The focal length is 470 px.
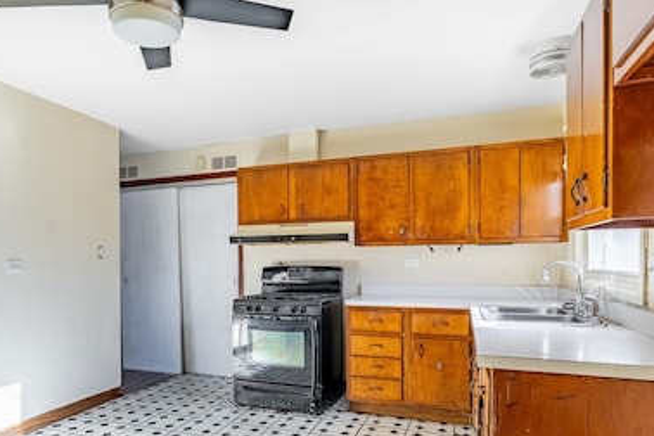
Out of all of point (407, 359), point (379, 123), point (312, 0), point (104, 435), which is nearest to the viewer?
point (312, 0)

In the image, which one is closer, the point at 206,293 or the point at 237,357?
the point at 237,357

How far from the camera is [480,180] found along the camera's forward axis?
3831 mm

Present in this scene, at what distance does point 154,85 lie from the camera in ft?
10.8

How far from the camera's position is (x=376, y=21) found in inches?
102

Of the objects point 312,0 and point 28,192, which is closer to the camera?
point 312,0

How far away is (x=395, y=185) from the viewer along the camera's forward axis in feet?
13.1

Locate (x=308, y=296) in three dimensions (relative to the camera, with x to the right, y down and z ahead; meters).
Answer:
(-0.18, 0.72, 4.15)

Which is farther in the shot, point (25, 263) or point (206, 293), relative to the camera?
point (206, 293)

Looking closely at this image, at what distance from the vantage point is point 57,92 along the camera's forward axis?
3307mm

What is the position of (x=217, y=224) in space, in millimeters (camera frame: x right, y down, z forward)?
(-1182, 76, 4863)

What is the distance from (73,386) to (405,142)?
3519 millimetres

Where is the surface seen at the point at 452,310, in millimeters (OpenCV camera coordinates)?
(888, 691, 3510)

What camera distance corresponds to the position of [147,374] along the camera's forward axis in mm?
4784

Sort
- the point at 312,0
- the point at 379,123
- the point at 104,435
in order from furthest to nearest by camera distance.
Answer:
the point at 379,123 → the point at 104,435 → the point at 312,0

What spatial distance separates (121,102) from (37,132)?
67cm

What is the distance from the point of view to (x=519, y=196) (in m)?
3.76

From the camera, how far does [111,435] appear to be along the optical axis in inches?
120

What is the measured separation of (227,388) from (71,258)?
1.88m

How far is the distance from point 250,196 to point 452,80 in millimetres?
1926

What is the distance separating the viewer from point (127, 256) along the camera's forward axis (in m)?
5.14

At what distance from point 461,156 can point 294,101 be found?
4.45 ft

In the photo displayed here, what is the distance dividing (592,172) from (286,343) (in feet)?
8.65
